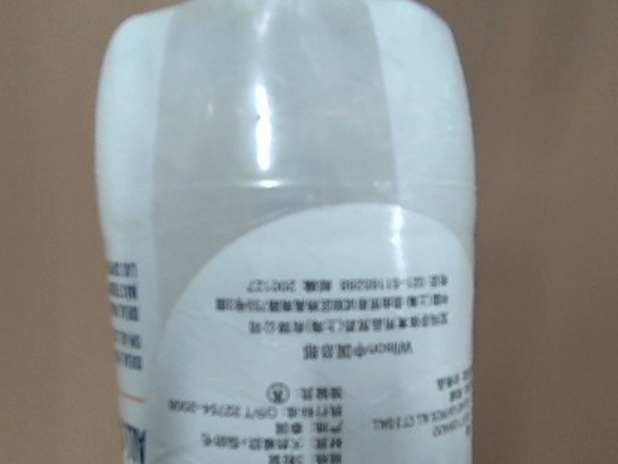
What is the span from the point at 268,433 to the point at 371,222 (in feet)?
0.122

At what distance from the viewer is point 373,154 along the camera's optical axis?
0.093 m

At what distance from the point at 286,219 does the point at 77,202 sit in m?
0.189

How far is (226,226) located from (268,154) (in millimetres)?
13

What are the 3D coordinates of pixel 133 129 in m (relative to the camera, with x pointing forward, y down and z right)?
(0.101, -0.017, -0.029)

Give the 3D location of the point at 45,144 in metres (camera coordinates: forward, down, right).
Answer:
(0.249, -0.035, -0.108)

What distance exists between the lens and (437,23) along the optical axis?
0.105 metres

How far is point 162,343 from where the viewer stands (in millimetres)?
95

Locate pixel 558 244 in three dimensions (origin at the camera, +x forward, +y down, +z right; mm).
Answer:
(254, 6, 113)

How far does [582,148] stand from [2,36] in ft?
0.792

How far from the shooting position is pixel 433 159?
0.317ft

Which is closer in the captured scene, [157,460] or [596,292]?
[157,460]

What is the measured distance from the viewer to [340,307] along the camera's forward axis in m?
0.090

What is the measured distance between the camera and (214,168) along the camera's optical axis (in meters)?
0.093

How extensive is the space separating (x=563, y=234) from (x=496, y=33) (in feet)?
0.299

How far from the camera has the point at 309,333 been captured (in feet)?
0.295

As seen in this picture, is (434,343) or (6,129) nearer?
(434,343)

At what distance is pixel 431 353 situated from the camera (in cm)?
9.5

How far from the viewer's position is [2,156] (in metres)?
0.250

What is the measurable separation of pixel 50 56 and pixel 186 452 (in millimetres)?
200

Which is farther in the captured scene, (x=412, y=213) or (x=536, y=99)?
(x=536, y=99)
